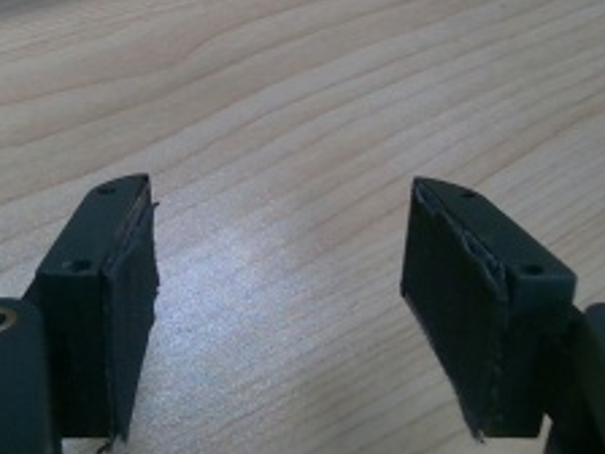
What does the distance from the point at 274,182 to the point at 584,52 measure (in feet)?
0.42

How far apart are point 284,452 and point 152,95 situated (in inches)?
3.67

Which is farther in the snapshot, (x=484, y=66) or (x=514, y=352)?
(x=484, y=66)

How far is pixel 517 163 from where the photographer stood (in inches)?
6.88

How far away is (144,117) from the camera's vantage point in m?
0.15

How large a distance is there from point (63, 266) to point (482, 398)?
60 mm

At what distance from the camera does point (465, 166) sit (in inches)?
6.65

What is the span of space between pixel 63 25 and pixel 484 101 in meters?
0.12

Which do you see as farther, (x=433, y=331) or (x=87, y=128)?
(x=87, y=128)

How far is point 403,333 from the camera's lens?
138 mm

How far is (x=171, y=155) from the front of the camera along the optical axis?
14.3cm

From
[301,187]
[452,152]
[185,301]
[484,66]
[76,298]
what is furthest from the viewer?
[484,66]

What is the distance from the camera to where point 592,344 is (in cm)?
7.3

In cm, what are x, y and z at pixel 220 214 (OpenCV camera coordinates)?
(-2.0, -0.3, 13.9)

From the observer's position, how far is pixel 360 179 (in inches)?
6.14

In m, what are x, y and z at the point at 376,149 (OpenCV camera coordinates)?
(0.020, -0.021, 0.163)

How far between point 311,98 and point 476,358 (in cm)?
9.9

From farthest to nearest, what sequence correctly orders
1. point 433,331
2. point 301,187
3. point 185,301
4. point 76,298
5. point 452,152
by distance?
point 452,152
point 301,187
point 185,301
point 433,331
point 76,298

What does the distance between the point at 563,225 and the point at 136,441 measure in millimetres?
125

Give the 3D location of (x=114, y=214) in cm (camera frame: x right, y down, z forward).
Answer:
(-2.9, -0.2, 8.7)

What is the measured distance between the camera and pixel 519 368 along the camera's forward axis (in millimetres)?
82

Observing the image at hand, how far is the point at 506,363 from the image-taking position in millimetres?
81

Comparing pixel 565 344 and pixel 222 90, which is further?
pixel 222 90
